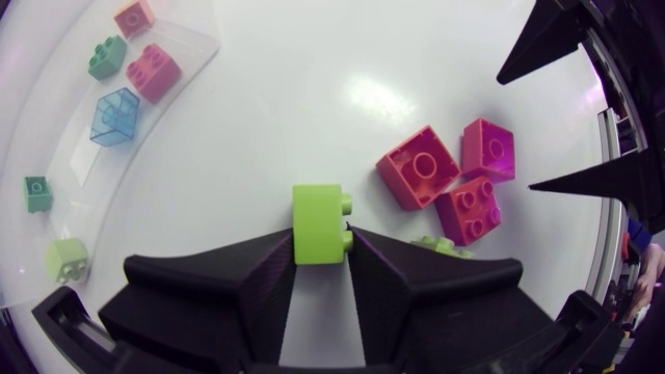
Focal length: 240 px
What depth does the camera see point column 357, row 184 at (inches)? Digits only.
5.0
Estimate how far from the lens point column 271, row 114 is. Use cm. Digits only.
13.3
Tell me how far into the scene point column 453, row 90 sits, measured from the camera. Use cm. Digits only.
14.5
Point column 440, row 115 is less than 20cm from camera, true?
Yes
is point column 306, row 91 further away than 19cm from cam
No
